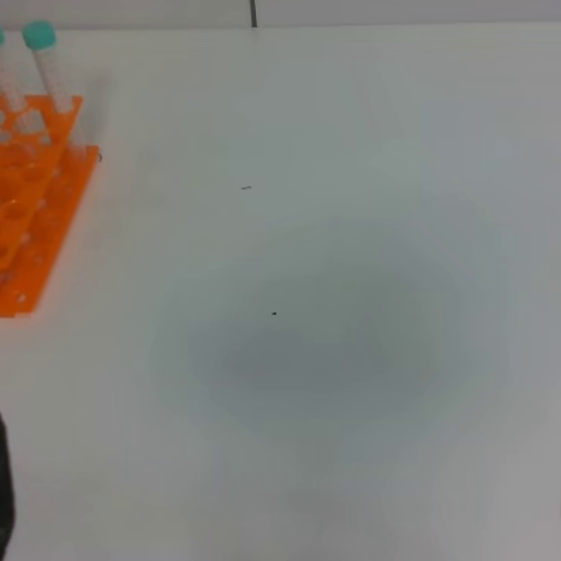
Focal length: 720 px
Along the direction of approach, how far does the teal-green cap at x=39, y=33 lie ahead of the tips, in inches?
16 inches
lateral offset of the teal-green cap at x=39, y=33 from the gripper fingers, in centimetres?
15 centimetres left
